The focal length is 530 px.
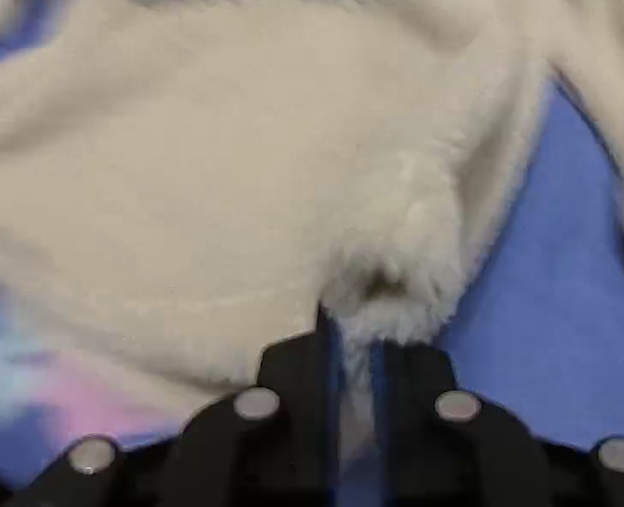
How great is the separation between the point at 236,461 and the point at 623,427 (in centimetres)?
16.8

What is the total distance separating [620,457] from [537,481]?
0.052ft

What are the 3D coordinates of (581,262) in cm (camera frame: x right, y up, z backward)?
(11.6, -0.7, -20.8)

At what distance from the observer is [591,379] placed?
187 millimetres

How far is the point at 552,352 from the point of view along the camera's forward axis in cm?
19.7

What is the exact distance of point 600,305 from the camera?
198 mm

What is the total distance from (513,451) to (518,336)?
0.144 meters

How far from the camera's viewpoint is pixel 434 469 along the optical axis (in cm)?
7.6

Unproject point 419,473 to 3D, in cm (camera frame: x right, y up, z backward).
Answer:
(1.6, -3.4, -7.6)

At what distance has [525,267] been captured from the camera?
216 mm

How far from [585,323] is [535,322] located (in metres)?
0.021

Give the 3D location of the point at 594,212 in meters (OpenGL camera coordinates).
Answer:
(0.127, 0.016, -0.215)

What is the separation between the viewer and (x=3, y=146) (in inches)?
10.95

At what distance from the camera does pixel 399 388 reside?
9.2 centimetres

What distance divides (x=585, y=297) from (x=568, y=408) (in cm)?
4.8

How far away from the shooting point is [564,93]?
0.799 feet

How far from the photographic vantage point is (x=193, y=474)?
0.072m
